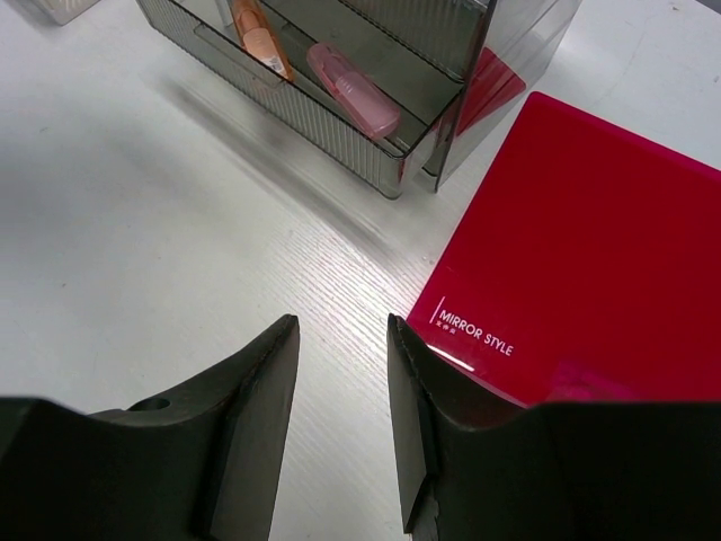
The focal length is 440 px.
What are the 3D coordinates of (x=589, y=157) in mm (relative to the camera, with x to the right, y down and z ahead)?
(183, -96, 350)

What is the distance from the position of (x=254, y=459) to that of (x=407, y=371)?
37 mm

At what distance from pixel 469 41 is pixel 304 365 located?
0.727 feet

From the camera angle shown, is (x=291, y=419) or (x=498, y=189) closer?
(x=291, y=419)

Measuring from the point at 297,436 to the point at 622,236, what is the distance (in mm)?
275

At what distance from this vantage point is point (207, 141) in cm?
36.3

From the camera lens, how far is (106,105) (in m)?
0.376

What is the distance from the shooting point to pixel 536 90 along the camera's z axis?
0.377 metres

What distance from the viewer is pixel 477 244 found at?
324mm

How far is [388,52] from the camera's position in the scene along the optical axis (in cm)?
38.4

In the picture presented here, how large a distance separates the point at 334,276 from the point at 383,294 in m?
0.039

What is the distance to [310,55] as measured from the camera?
0.305 metres

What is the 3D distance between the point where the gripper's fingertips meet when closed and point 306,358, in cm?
16.6

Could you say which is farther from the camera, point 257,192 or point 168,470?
point 257,192

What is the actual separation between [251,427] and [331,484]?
220 millimetres

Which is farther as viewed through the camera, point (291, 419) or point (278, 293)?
point (278, 293)

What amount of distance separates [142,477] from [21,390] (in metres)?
0.332

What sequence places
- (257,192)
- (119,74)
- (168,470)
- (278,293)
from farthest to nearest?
(119,74)
(257,192)
(278,293)
(168,470)

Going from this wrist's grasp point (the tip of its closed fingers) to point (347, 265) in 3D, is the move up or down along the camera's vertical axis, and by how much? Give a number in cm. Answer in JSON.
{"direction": "up", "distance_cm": 2.5}

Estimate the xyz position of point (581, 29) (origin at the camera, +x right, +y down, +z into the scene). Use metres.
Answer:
(0.201, -0.225, 0.397)

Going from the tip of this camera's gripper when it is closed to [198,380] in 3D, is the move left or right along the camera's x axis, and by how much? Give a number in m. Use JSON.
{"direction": "left", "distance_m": 0.027}

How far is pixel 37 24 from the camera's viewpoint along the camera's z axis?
40.4cm

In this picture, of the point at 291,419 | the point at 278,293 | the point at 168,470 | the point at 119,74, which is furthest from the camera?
the point at 119,74

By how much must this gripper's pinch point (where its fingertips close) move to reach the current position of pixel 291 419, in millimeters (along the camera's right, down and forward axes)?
(-40, 79, 145)

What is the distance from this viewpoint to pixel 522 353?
0.294 meters

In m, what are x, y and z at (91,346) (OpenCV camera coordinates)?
(-0.192, 0.049, 0.311)

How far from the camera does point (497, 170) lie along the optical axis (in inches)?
13.68
